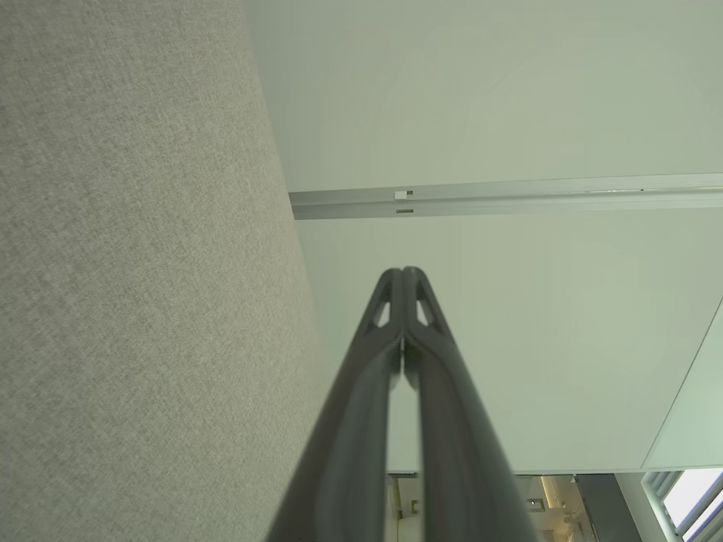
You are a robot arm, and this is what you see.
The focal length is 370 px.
depth from camera for the surface at 477,147
In cm, please. Tell me briefly.
The surface at 477,147 is at a depth of 65.5cm.
What's the distance from my viewpoint to the surface at 140,129? In cm, please. Tell me briefly.
The surface at 140,129 sits 19.4cm from the camera.
If I'm looking through this camera, how far away is the surface at 618,162? In cm, please. Tell me briefly.
The range from the camera to the surface at 618,162 is 63.2cm.
